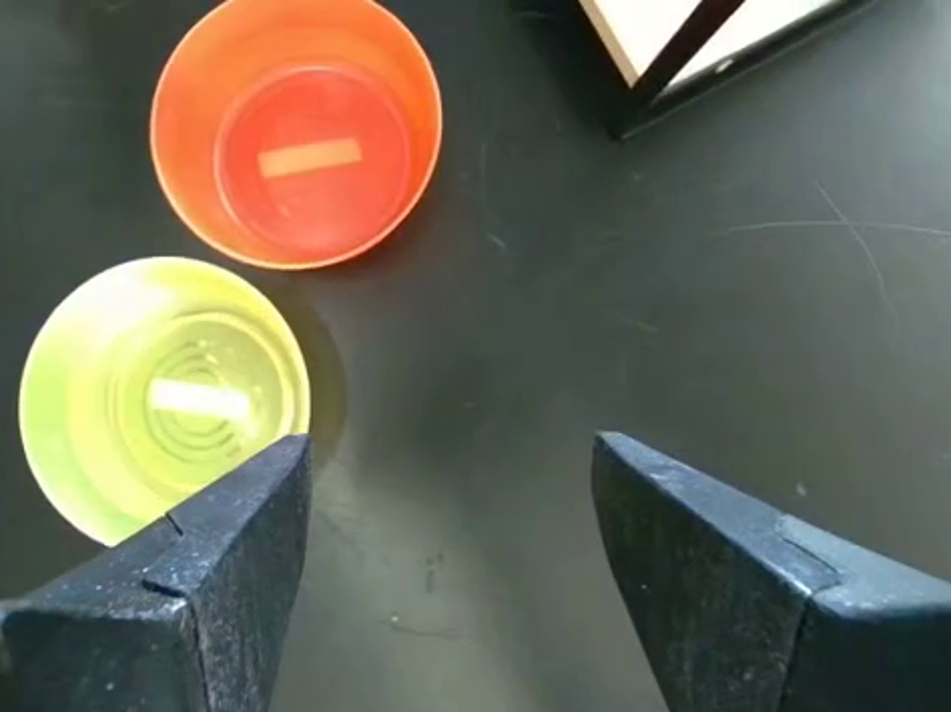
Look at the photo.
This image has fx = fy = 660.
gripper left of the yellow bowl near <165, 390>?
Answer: Nope.
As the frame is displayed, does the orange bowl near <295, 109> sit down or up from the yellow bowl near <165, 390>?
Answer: Up.
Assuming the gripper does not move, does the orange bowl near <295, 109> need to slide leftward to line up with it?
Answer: Nope.
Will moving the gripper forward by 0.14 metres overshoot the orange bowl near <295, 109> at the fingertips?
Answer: Nope.
